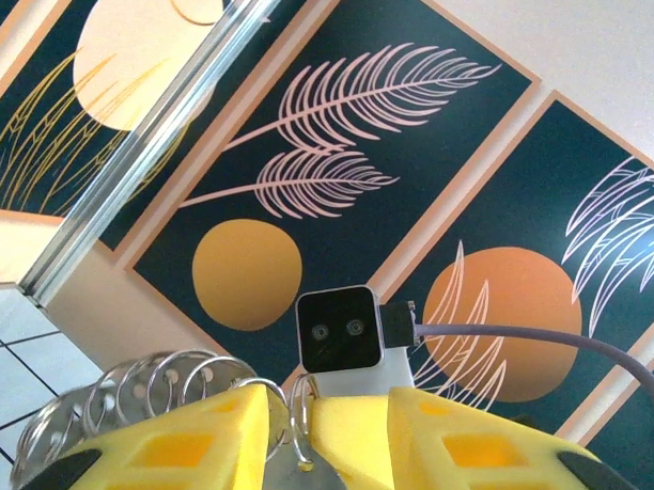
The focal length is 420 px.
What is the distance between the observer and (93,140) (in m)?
0.592

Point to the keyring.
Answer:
(142, 394)

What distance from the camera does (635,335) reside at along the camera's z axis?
60.3cm

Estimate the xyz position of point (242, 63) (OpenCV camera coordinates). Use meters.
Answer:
(-0.135, -0.288, 0.670)

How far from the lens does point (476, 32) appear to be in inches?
24.90

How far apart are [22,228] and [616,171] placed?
854 mm

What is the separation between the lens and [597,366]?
0.607 m

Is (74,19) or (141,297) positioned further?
(141,297)

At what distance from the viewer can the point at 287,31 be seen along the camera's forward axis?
0.663m

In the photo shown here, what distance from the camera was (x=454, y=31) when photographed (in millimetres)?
636

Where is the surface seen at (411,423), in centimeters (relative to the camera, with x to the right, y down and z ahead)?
(1.5, 3.1, 7.3)

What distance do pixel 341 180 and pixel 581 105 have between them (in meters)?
0.364

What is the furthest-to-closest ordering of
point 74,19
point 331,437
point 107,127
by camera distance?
point 107,127 → point 74,19 → point 331,437

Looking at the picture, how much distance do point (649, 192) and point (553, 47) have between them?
0.250 metres

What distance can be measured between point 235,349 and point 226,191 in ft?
0.823

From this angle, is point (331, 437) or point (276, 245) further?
point (276, 245)

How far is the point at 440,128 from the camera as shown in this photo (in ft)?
2.086

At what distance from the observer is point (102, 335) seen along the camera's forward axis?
0.686 m
